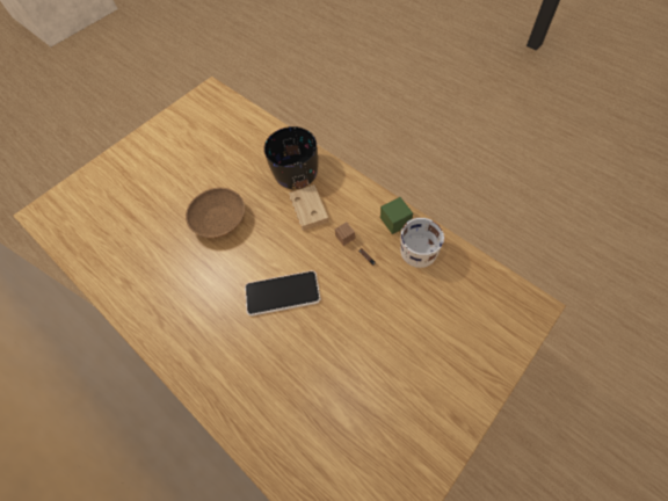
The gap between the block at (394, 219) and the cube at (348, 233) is 7.3 centimetres.
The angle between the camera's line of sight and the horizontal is 62°.
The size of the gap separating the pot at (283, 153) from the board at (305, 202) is 1.3 centimetres.
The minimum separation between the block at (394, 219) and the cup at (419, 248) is 2.0 centimetres.
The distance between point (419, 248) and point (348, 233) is 15.2 centimetres.
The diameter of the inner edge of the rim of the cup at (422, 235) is 7.8 centimetres.
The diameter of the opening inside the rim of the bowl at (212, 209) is 12.1 centimetres.
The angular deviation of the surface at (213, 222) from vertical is 90°.
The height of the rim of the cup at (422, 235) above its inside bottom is 6.0 centimetres.
